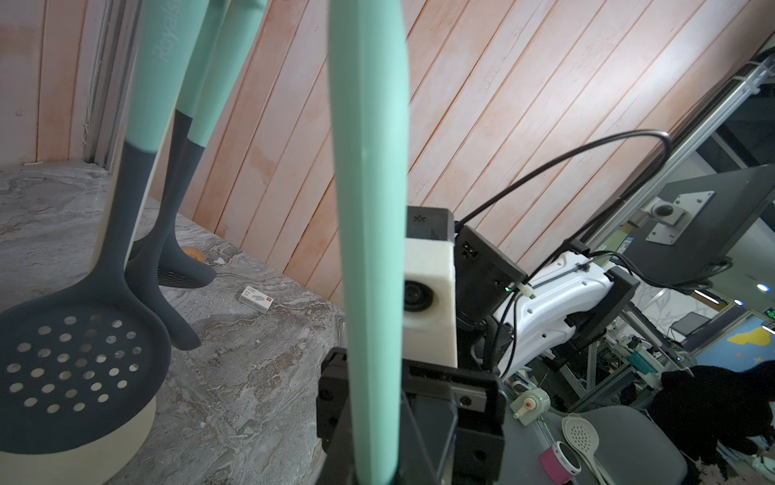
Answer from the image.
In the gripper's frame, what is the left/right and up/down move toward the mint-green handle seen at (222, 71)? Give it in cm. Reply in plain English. To center the mint-green handle seen at (222, 71) on the tool axis, the gripper moves 9.6 centimeters to the left and 10.3 centimeters up.
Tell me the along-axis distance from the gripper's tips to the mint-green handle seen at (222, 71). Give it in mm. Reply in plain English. The approach-axis offset between the TCP and the mint-green handle seen at (222, 71) is 130 millimeters.
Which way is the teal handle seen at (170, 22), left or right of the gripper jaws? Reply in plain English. For alignment with the teal handle seen at (170, 22), the direction of travel is left.
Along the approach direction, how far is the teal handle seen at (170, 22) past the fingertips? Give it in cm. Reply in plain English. The approach-axis offset between the TCP and the teal handle seen at (170, 22) is 9.1 centimeters.
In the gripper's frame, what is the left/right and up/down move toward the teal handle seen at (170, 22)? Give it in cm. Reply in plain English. The sideways and vertical offset from the gripper's axis to the teal handle seen at (170, 22) is 9.5 centimeters to the left and 11.8 centimeters up.
